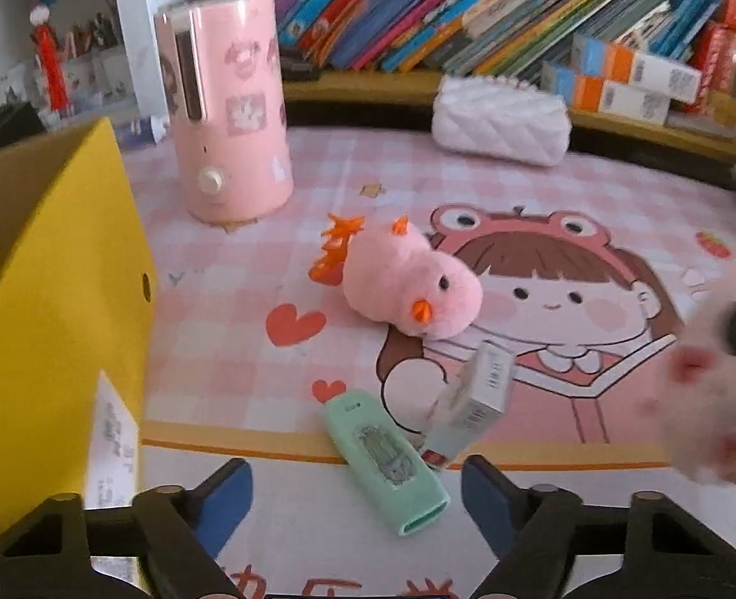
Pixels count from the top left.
The real-world distance between the point at column 16, row 399 and the point at column 27, row 291 is approximately 1.5 in.
From the lens, the point at column 216, row 58 is about 10.2 in away.
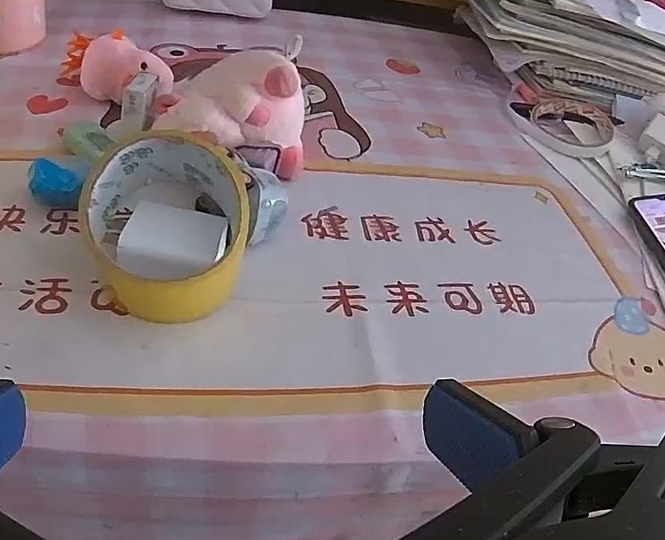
The real-world distance between the point at column 55, row 480 and the point at column 600, row 465 is approximately 9.2 in.
From the lens, the point at column 264, row 450 is about 10.2 in away.
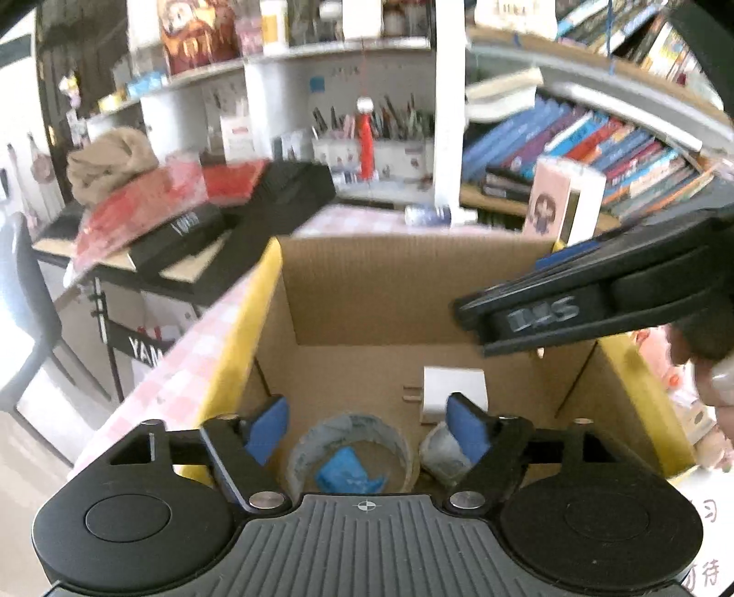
The real-world distance between the point at column 540, row 215 and the point at column 308, row 425 is approximately 12.1 in.
From the lens, the point at column 540, row 215 is about 12.7 in away.
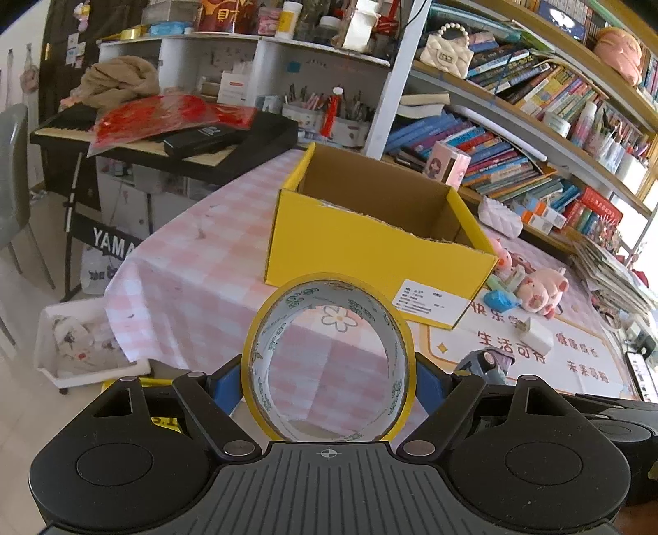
The real-world distance between the point at column 371, row 390 and the point at column 367, row 158 is approximately 13.5 in.
From the lens, the point at column 366, row 373 is about 12.8 in away.
